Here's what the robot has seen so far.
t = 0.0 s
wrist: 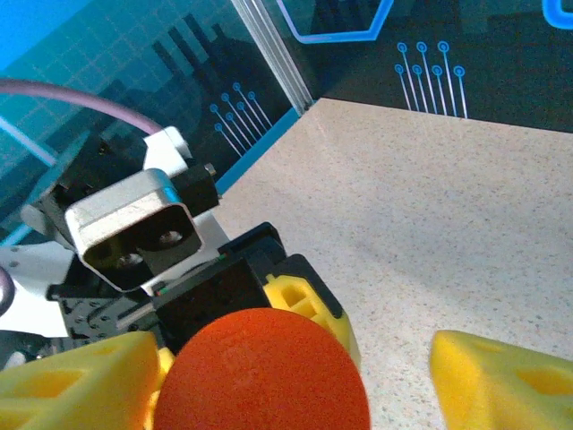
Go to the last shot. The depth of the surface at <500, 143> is 50.2 cm.
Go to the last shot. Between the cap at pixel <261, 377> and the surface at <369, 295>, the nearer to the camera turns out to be the cap at pixel <261, 377>.
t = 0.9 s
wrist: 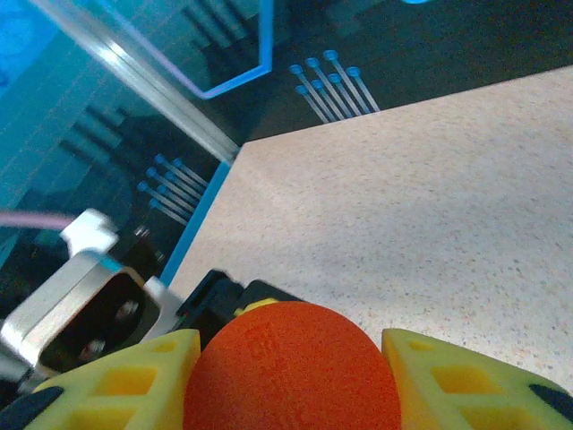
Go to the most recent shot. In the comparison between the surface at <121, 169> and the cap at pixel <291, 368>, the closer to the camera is the cap at pixel <291, 368>.
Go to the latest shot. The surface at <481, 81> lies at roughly 46.5 cm from the camera.
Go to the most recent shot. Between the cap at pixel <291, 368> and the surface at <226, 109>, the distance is 74.7 cm.
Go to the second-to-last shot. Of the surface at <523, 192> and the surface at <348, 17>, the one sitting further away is the surface at <348, 17>.
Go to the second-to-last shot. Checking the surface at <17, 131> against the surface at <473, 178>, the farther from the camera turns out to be the surface at <17, 131>.
